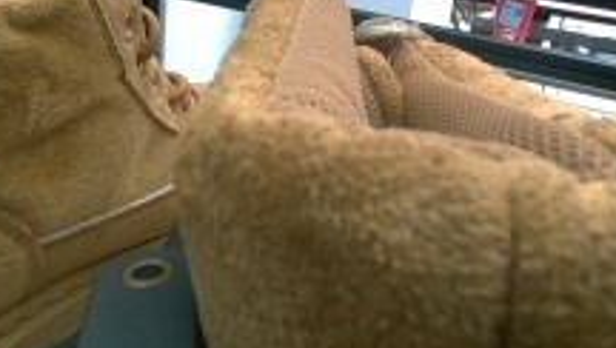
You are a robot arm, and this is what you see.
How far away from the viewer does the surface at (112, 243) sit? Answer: ~21.3 centimetres
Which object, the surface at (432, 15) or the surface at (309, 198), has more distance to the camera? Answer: the surface at (432, 15)
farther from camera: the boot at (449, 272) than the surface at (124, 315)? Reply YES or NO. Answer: NO
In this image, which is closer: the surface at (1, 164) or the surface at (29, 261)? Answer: the surface at (1, 164)
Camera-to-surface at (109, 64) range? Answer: ~17.5 centimetres
